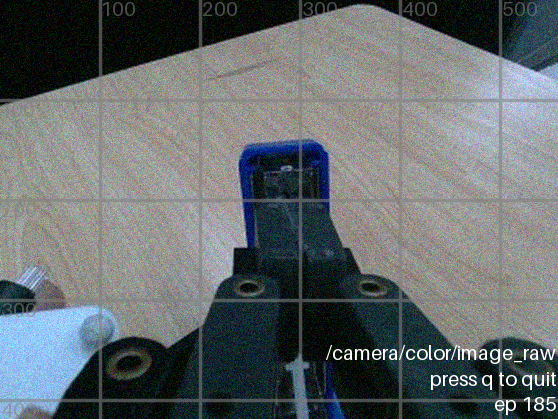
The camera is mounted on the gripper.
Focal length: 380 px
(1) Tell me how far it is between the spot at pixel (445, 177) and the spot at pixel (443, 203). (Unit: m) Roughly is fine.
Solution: 0.03
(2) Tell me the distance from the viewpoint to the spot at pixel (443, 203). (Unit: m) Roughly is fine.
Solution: 0.26
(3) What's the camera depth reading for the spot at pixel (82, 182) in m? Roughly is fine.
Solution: 0.27
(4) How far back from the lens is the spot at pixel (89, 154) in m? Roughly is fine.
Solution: 0.29
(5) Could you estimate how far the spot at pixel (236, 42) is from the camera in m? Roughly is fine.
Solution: 0.44
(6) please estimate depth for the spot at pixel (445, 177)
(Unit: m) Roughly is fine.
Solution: 0.28
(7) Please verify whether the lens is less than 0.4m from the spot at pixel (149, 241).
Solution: yes
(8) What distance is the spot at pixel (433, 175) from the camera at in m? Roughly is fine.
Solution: 0.28
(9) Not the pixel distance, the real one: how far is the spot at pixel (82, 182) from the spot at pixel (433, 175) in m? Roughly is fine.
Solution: 0.26
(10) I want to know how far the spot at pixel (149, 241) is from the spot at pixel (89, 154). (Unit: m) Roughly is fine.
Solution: 0.11
